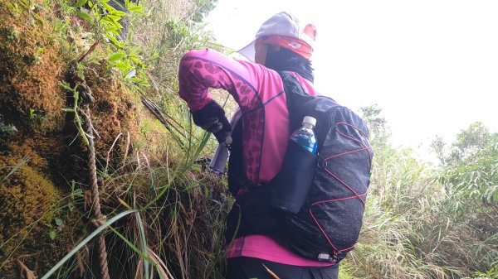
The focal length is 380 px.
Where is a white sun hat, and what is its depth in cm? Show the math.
Position in the image: (284, 36)
Edge pixels: (237, 51), (315, 32)
Span in the image = √((315 − 237)² + (51 − 32)²) = 80 px
Real span ≈ 26.5 cm
Distance = focal length × real span ÷ span in the image = 380 × 26.5 ÷ 80 = 125.9 cm
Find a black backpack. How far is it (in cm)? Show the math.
Position in the image: (326, 190)
Edge pixels: (293, 251), (339, 105)
Span in the image = √((339 − 293)² + (251 − 105)²) = 153 px
Real span ≈ 43.3 cm
Distance = focal length × real span ÷ span in the image = 380 × 43.3 ÷ 153 = 107.5 cm
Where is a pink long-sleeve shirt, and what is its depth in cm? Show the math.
Position in the image: (255, 128)
Edge pixels: (225, 55), (288, 262)
Span in the image = √((288 − 225)² + (262 − 55)²) = 216 px
Real span ≈ 61.7 cm
Distance = focal length × real span ÷ span in the image = 380 × 61.7 ÷ 216 = 108.5 cm
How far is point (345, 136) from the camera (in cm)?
109.8
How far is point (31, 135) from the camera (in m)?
0.986
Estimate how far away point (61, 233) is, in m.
1.019
